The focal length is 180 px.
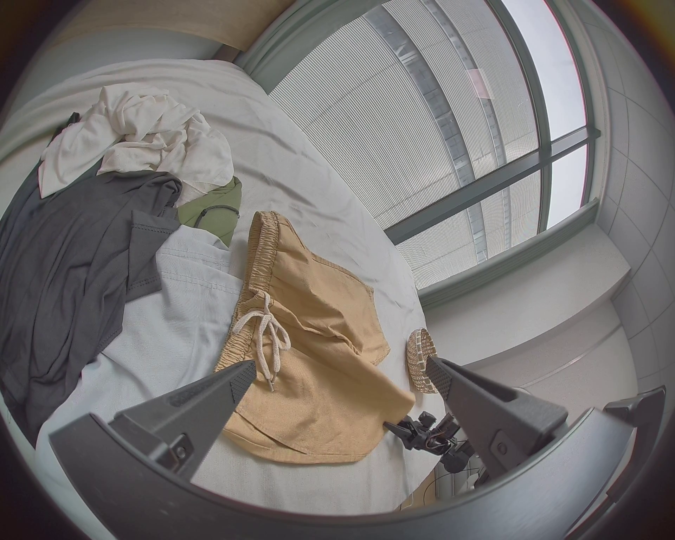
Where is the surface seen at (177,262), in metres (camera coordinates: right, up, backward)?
(-0.173, 0.009, -0.158)

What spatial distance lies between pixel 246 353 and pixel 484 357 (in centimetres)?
213.1

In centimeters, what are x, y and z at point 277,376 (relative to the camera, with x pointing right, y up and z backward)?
(-8.0, -14.4, -21.9)

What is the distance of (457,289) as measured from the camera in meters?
1.76

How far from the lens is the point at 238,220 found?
298 mm

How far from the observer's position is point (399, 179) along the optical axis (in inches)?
46.88

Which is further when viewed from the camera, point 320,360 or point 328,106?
point 328,106

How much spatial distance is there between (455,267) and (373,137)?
155.3 cm

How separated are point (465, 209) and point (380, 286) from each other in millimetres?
1186

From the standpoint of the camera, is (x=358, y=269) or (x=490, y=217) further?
(x=490, y=217)

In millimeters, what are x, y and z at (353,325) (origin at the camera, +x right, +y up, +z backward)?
(43, -138, -442)

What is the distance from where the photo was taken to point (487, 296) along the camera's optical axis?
166.1 cm

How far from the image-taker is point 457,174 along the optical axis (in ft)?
3.71

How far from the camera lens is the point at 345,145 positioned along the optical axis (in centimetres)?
102.2

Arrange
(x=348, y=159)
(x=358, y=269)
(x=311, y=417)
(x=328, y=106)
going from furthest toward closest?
(x=348, y=159), (x=328, y=106), (x=358, y=269), (x=311, y=417)

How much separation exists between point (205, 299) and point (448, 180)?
5.191 feet

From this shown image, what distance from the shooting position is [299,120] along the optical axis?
0.89 metres

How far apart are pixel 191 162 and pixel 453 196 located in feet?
5.30

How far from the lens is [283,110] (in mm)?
836

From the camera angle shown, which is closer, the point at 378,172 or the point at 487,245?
the point at 378,172

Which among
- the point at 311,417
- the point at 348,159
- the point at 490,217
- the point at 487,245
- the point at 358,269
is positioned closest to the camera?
the point at 311,417

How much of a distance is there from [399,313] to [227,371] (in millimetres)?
812

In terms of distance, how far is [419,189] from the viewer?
1.24m
